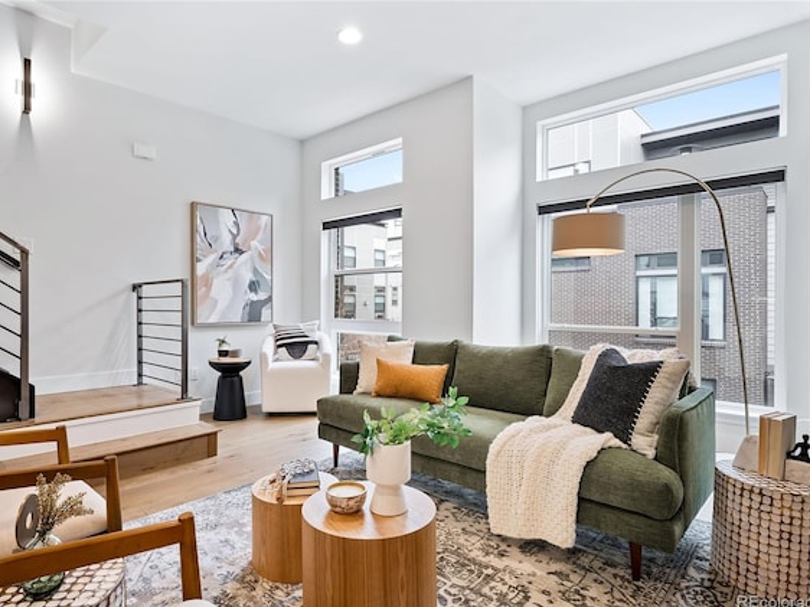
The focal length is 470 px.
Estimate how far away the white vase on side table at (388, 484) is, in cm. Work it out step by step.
Edges: (388, 444), (388, 517)
Real size ≈ 25.0 cm
Size in pixels = 517 - 444 = 73 px
Depth = focal length · real size / size in pixels = 470 · 25.0 / 73 = 161.0 cm
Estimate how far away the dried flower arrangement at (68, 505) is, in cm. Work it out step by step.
Edges: (42, 474), (42, 537)
Real size ≈ 16.5 cm
Size in pixels = 537 - 474 = 63 px
Depth = focal length · real size / size in pixels = 470 · 16.5 / 63 = 123.1 cm
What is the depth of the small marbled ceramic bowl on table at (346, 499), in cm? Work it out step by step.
Edges: (325, 495), (366, 495)
Real size ≈ 14.6 cm
Size in pixels = 366 - 325 = 41 px
Depth = focal length · real size / size in pixels = 470 · 14.6 / 41 = 167.4 cm
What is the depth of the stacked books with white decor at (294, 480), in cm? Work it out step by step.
Edges: (269, 484), (318, 468)
Real size ≈ 22.0 cm
Size in pixels = √((318 - 269)² + (484 - 468)²) = 52 px
Depth = focal length · real size / size in pixels = 470 · 22.0 / 52 = 198.8 cm
